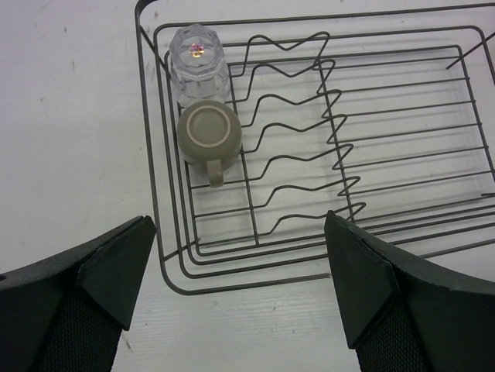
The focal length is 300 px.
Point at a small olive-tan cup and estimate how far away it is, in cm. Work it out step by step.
Pixel: (209, 127)
Edge pixels: (188, 162), (236, 115)
Apparent size = sqrt((236 - 188)**2 + (162 - 115)**2) = 67 px
Physical size ~ 6.5 cm
Distance = focal length * physical size / apparent size = 300 * 6.5 / 67 = 29.1 cm
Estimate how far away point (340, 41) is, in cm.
39.2
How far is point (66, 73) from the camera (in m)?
0.35
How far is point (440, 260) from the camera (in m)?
0.36
